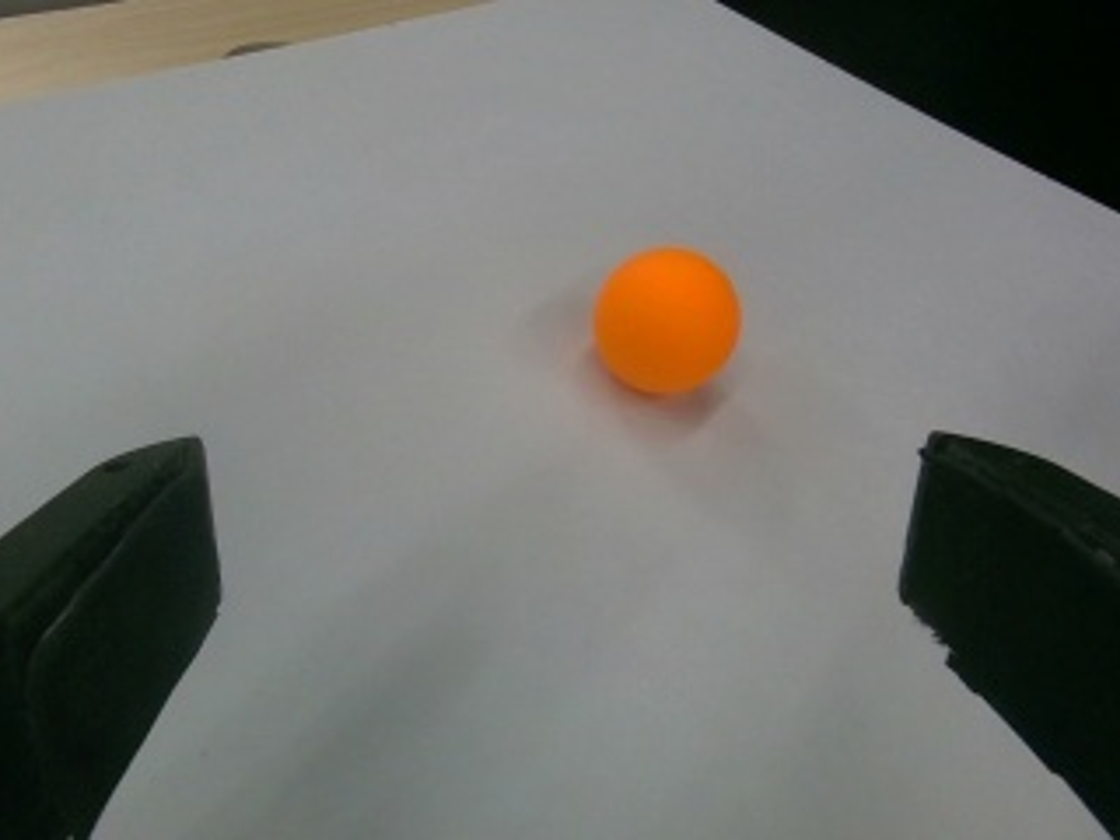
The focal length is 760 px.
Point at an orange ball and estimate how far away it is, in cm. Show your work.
Position in the image: (666, 306)
Opposite edges: (596, 322), (740, 322)
Size in the image = 740 − 596 = 144 px
Real size ≈ 3.7 cm
Depth = focal length × real size / size in the image = 760 × 3.7 / 144 = 19.5 cm
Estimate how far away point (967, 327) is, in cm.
27.2
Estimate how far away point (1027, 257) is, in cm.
31.0
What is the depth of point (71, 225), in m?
0.22
